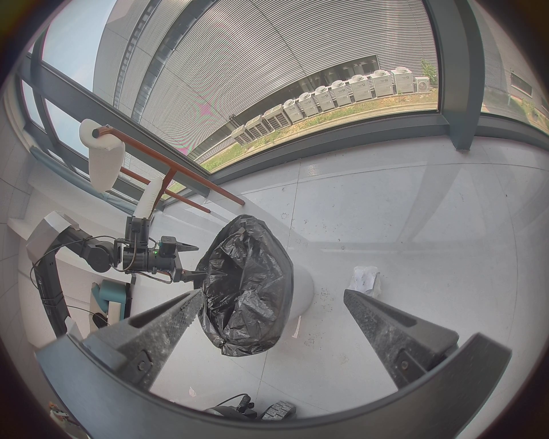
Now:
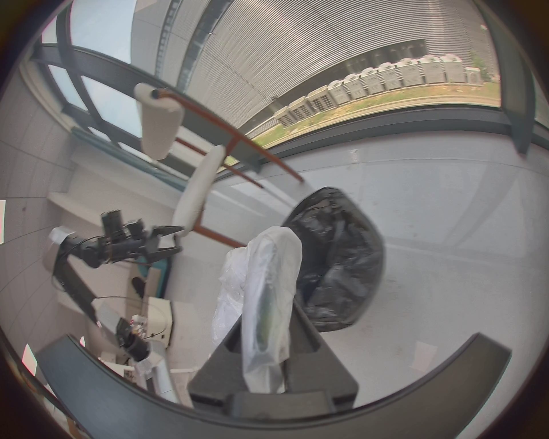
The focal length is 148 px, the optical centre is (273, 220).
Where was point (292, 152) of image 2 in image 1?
[234, 176]
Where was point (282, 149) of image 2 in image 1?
[225, 173]
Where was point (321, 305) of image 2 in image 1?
[236, 327]
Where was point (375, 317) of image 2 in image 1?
[316, 329]
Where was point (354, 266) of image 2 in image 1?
[262, 290]
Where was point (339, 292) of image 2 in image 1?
[251, 315]
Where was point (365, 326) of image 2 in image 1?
[309, 339]
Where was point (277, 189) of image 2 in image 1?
[222, 213]
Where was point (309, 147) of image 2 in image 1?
[249, 171]
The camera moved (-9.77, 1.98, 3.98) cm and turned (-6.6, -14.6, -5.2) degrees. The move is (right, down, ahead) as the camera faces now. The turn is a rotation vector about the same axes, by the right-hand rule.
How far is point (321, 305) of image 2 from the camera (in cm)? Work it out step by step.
Match in image 1: (236, 327)
Lens distortion: too large to triangulate
Depth by eye: about 21.7 cm
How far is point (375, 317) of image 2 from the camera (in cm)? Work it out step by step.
Match in image 1: (316, 329)
Lens distortion: too large to triangulate
Depth by eye: about 32.2 cm
